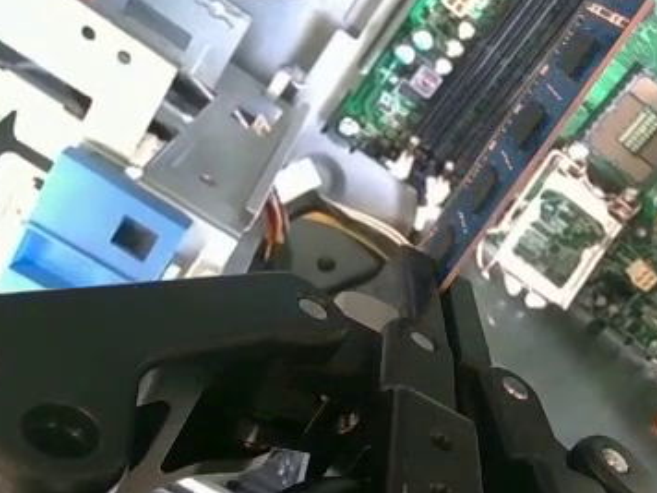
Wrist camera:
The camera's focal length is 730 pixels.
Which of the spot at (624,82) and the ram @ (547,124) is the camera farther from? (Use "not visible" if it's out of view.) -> spot at (624,82)
